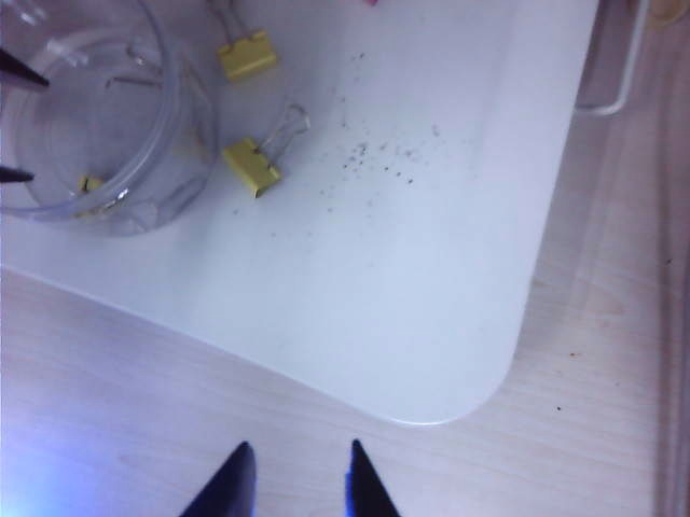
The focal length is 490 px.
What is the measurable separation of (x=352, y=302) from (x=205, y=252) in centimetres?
7.5

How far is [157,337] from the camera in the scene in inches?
11.55

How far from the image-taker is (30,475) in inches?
11.22

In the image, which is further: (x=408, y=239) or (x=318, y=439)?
(x=318, y=439)

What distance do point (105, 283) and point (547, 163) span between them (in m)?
0.224

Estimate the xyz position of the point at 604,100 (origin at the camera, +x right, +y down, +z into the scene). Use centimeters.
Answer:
(15.9, -9.8, 31.0)

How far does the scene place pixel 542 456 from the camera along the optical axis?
29.5 cm

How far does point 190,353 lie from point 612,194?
10.88 inches

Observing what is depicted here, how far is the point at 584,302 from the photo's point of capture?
0.302 metres

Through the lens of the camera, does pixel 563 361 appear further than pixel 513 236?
Yes

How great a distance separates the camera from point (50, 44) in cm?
24.3

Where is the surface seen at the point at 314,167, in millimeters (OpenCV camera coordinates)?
(-18, -44, 243)

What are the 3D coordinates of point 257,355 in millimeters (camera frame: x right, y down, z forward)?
(-45, 48, 237)

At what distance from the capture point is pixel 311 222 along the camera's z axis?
0.791ft

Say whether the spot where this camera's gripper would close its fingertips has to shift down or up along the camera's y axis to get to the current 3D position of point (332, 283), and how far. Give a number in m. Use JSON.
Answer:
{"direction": "up", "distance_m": 0.024}

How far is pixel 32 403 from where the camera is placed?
288 mm

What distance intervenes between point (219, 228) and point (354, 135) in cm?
8.1

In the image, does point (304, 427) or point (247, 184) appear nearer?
point (247, 184)

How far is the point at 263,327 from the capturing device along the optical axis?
0.237 m

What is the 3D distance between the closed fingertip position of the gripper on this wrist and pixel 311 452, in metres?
0.211

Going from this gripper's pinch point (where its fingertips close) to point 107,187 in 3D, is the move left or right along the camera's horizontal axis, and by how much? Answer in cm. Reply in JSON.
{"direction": "left", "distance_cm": 8.4}

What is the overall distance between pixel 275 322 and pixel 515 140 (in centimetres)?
15.0

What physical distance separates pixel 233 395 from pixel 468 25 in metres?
0.242

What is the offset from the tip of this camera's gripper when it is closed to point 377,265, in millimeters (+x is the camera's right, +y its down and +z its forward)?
(22, -33, 145)

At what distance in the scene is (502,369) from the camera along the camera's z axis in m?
0.239
